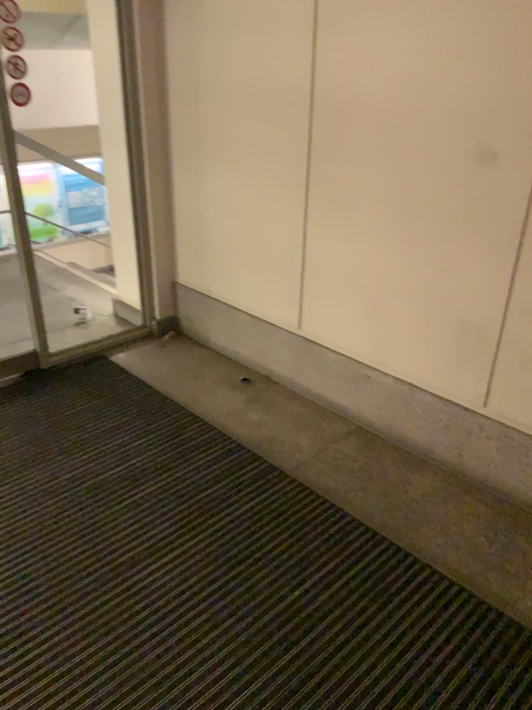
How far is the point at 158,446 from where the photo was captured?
244cm

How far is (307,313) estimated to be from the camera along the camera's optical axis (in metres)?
2.66

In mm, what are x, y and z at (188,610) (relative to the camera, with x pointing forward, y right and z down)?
(1716, -223, 766)

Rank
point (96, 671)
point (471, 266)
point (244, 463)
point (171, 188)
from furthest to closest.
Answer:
point (171, 188), point (244, 463), point (471, 266), point (96, 671)

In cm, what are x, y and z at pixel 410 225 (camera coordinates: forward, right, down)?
(212, 52, -44)

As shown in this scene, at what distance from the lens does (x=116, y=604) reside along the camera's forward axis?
173 cm

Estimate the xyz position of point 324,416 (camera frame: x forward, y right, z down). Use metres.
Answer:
(2.65, 0.27, 0.31)

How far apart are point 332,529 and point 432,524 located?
0.35m

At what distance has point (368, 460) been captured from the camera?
2.36 metres

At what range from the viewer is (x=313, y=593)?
5.81ft

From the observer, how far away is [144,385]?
9.47 feet

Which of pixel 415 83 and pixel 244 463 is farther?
pixel 244 463

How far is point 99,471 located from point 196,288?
1.25 m

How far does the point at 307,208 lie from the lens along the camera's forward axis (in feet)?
8.09

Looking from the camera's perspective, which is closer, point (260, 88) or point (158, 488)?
point (158, 488)

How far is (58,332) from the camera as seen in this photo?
333cm

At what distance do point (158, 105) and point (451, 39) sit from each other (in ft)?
5.14

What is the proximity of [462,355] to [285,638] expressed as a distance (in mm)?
1135

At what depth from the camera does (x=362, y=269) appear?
235cm

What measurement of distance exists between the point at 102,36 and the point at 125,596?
2.69 metres

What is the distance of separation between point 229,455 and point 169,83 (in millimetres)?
1788

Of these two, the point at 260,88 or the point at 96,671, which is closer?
the point at 96,671

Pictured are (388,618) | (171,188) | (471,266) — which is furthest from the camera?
(171,188)
